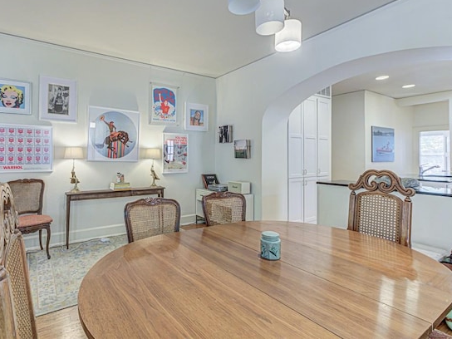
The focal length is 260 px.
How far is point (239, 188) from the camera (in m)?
4.109
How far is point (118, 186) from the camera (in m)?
3.859
